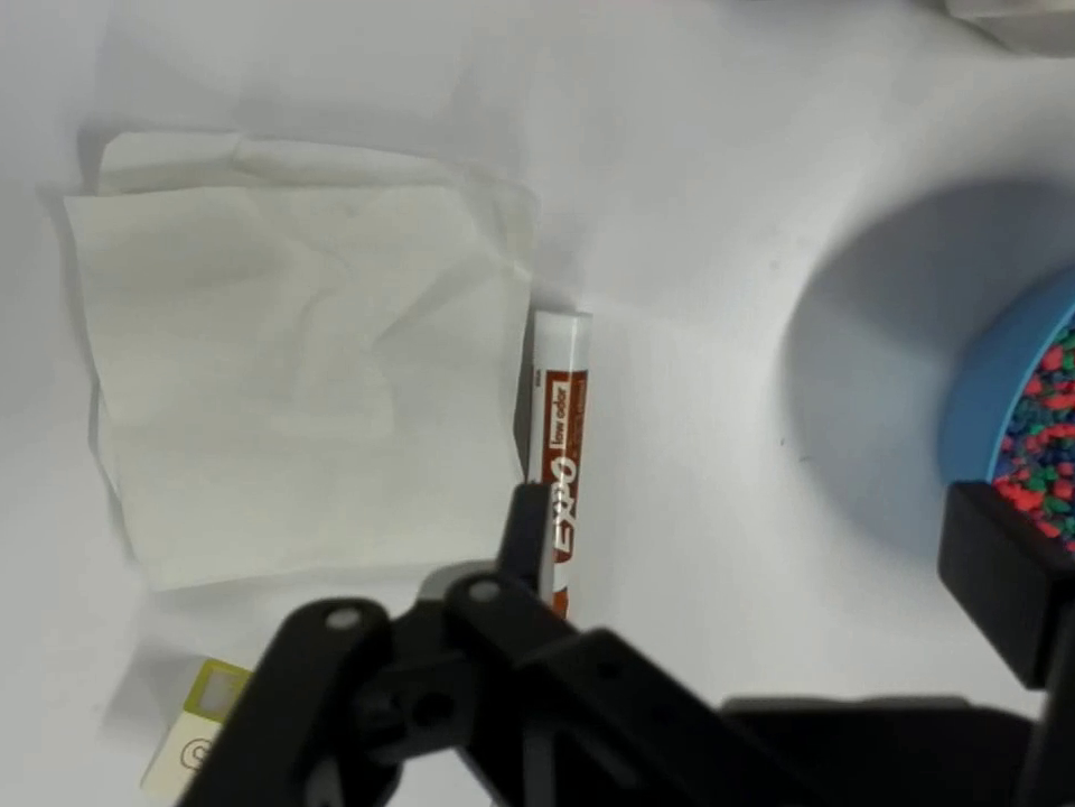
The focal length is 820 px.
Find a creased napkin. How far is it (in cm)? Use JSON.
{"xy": [306, 370], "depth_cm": 25.1}
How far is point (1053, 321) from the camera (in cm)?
23.9
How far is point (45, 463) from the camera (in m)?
0.246
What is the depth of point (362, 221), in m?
0.239
